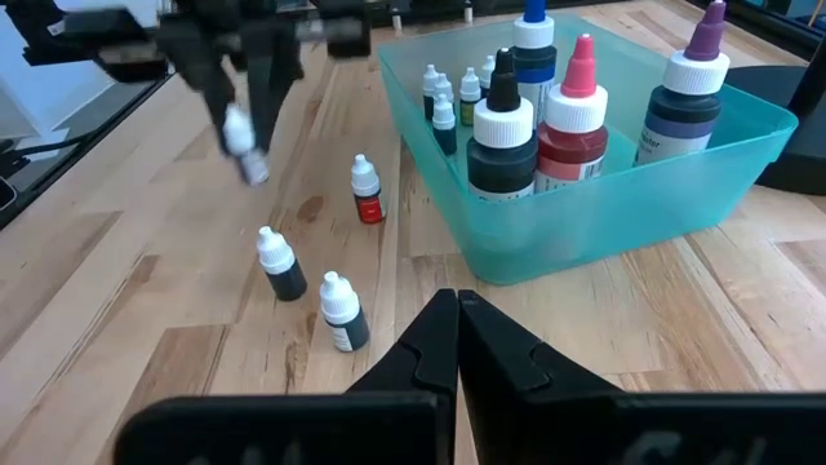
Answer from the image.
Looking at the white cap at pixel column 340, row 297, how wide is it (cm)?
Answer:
1.8 centimeters
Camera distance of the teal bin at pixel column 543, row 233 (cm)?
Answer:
20.9 centimeters
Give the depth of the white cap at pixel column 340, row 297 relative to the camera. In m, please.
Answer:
0.196 meters
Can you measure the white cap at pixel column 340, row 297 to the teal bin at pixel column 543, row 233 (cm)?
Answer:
10.4 centimeters
